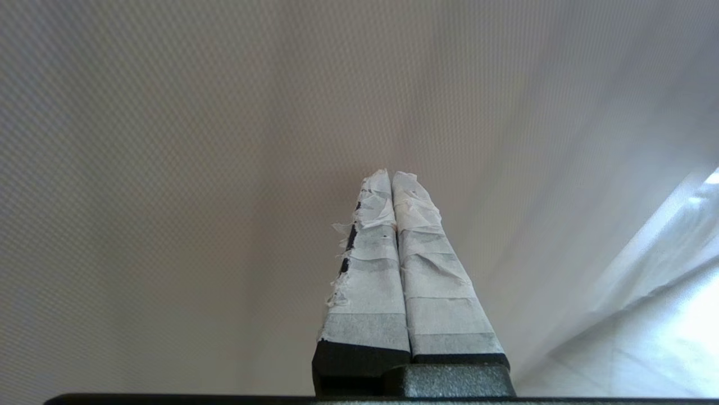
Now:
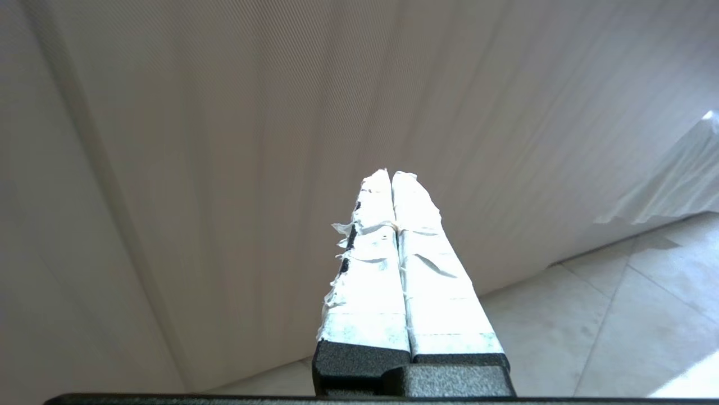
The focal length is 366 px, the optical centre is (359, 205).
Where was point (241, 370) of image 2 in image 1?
out of view
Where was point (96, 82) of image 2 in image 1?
out of view
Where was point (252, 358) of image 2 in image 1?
out of view
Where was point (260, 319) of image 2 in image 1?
out of view
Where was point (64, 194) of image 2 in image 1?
out of view
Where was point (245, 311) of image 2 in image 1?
out of view
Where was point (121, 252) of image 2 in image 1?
out of view
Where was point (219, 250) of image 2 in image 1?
out of view
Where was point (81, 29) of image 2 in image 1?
out of view
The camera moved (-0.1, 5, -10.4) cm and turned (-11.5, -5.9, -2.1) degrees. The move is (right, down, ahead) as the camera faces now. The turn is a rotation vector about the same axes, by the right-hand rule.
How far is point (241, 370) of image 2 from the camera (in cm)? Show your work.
In image 1: out of view, so can't triangulate
Estimated depth ≈ 63.8 cm
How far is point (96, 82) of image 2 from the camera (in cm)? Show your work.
In image 1: out of view, so can't triangulate
Estimated depth ≈ 20.2 cm
